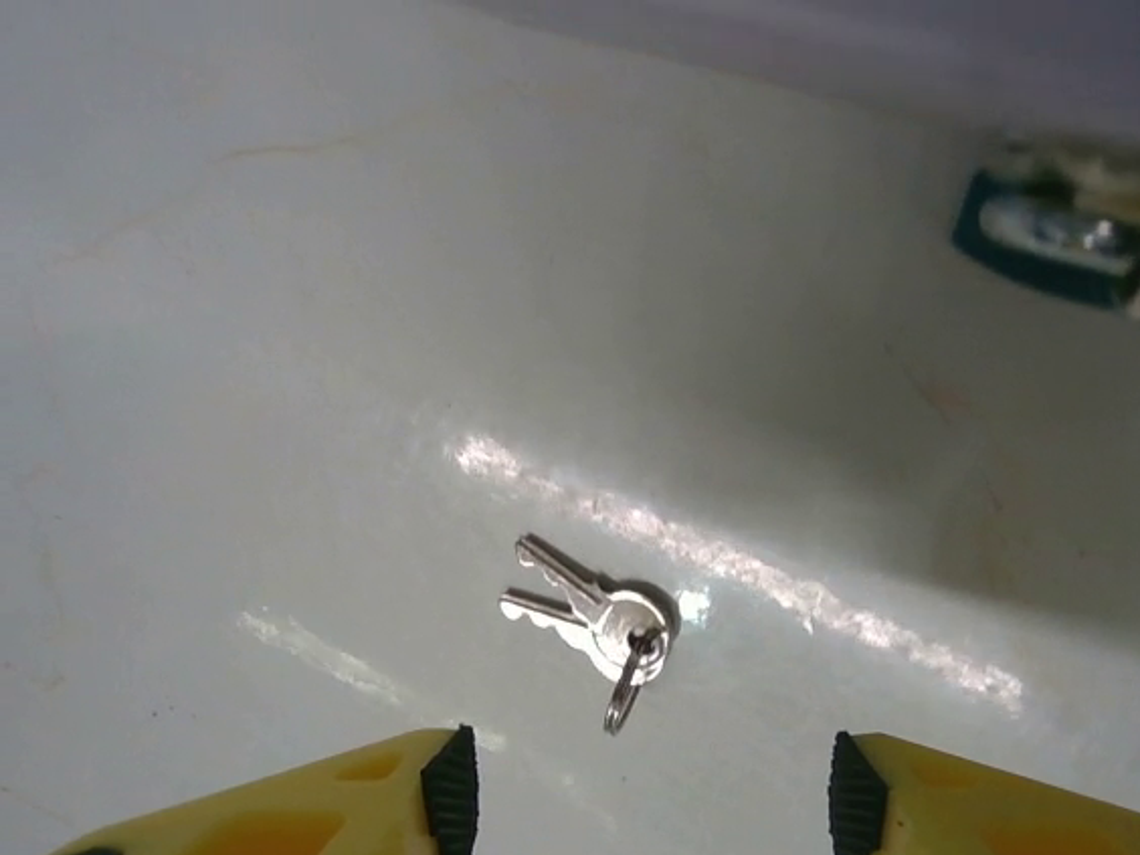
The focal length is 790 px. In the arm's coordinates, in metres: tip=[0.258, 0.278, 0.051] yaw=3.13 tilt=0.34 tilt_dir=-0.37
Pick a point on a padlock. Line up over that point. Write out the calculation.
Padlock: pixel (1110, 225)
Going straight down, the gripper lands at: (724, 624)
Error right in the image ≈ 0.043 m
Error up in the image ≈ 0.061 m
Image right, in the arm's axes = (cos(yaw), sin(yaw)) = (cos(3.13), sin(3.13)) = (-1.000, 0.012)
Image up, in the arm's axes = (-sin(yaw), cos(yaw)) = (-0.012, -1.000)
Move = error right × image right + error up × image up = 0.043 × (-1.000, 0.012) + 0.061 × (-0.012, -1.000) = (-0.044, -0.060) m
New position = tip + move = (0.258, 0.278) + (-0.044, -0.060) = (0.214, 0.218) m
Distance to move = √((-0.044)² + (-0.060)²) = 0.074 m
Lined up before the move (within 0.02 m)? 0.074 ≥ 0.02, so no
